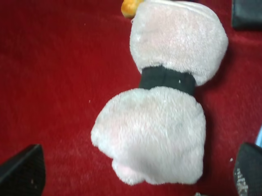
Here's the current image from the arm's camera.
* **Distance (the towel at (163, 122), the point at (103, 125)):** 1.9 inches
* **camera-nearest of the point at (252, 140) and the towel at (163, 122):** the towel at (163, 122)
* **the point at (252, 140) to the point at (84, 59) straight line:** 8.8 inches
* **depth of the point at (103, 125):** 7.8 inches
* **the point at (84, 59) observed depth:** 13.3 inches
